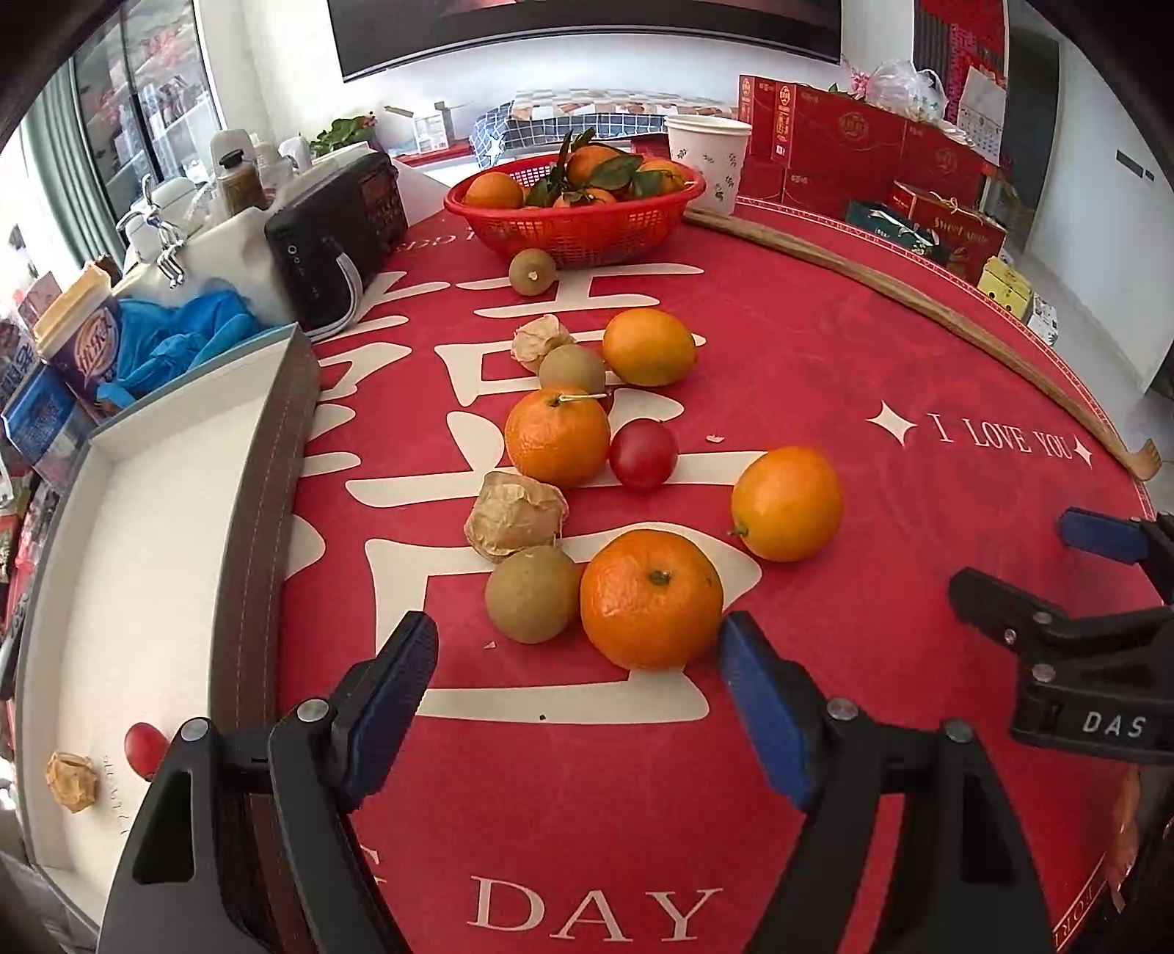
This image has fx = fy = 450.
In real life, the one that is shorter in length out of the cherry tomato located at x=642, y=455 and the tangerine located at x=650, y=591 is the cherry tomato.
Horizontally in the image, the white tray located at x=193, y=574 is, relative to the brown kiwi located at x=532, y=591, to the left.
The side of the image the tangerine must move toward to reach the white tray located at x=193, y=574 is the left.
Horizontal move in the image needed to bring the white tray located at x=193, y=574 to the cherry tomato located at x=642, y=455: right.
